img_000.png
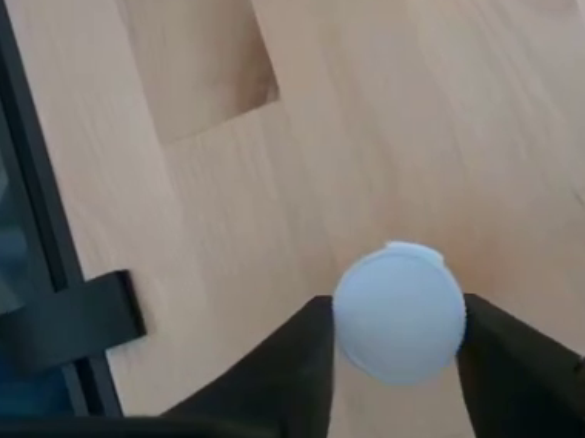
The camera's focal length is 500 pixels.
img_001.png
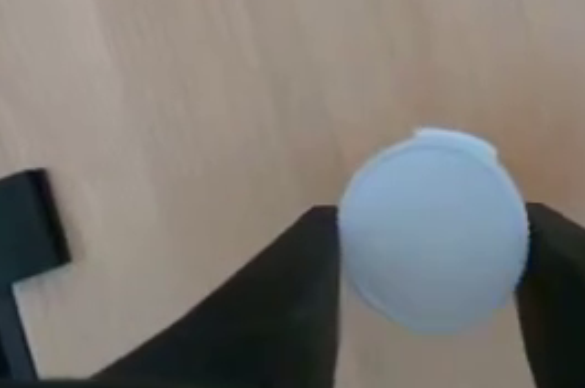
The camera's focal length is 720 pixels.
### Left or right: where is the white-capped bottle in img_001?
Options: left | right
right

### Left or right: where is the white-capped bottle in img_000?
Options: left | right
right

